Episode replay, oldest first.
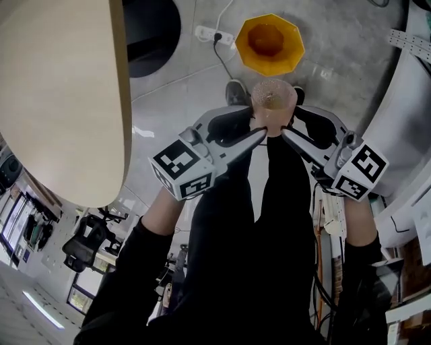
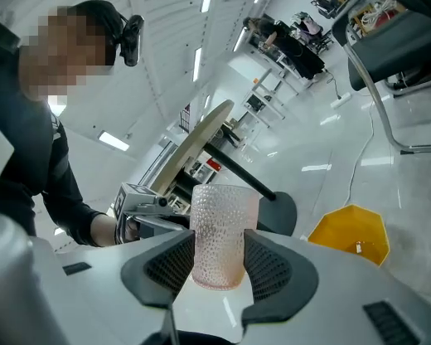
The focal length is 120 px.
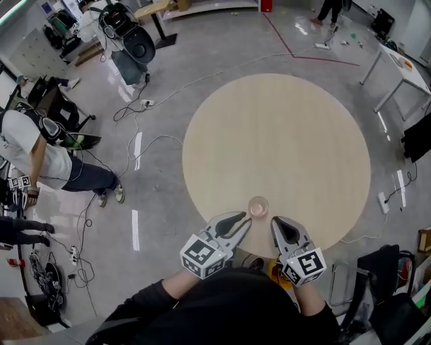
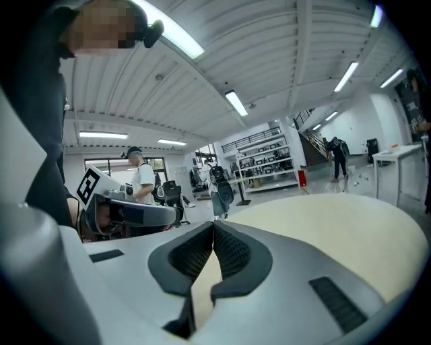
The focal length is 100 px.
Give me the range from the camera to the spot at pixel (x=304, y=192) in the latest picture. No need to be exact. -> The camera is 228 centimeters from the spot at pixel (x=304, y=192) in the latest picture.
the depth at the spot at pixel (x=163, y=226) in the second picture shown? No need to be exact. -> 14 centimeters from the camera.
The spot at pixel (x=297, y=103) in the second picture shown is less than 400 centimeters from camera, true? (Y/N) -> Y
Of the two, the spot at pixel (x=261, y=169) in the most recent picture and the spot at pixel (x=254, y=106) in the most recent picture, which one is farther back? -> It's the spot at pixel (x=261, y=169) in the most recent picture.
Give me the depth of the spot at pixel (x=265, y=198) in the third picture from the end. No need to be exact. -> About 115 centimeters from the camera.
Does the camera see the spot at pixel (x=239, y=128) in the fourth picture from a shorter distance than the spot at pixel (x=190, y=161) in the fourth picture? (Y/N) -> Y
